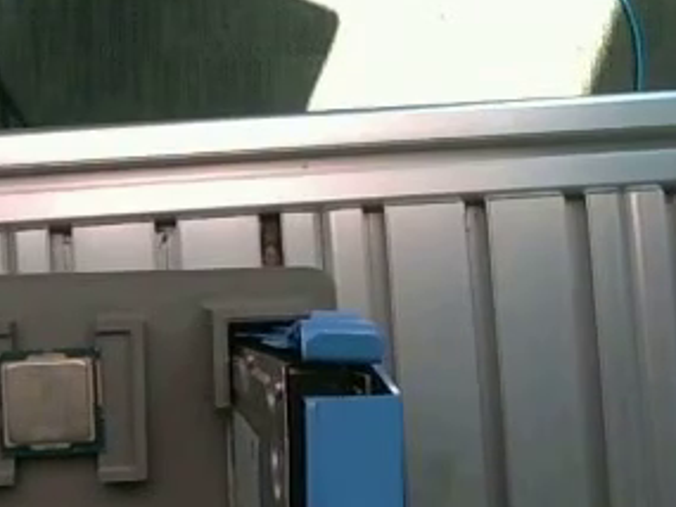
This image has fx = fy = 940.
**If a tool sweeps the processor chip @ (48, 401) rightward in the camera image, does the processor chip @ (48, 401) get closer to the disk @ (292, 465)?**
yes

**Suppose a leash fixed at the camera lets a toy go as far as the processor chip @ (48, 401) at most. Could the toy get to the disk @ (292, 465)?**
yes

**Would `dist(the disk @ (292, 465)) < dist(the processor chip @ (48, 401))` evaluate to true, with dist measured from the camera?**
yes

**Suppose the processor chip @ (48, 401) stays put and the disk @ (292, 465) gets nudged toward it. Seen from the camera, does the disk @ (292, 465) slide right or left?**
left

